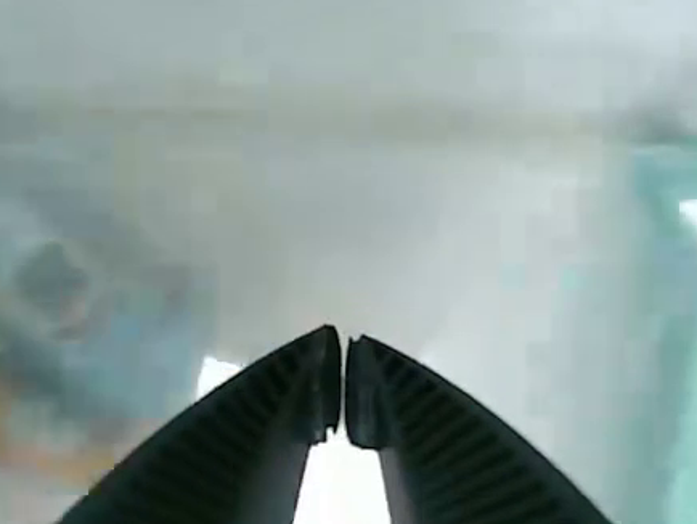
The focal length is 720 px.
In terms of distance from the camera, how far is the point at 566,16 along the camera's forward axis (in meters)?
0.16

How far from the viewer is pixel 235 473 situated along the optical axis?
0.10 meters

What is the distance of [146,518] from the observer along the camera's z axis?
87mm

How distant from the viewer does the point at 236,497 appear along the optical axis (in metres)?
0.09

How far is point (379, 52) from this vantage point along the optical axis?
0.16 m

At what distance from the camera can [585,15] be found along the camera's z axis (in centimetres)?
15.8

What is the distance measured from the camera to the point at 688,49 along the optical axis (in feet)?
0.53
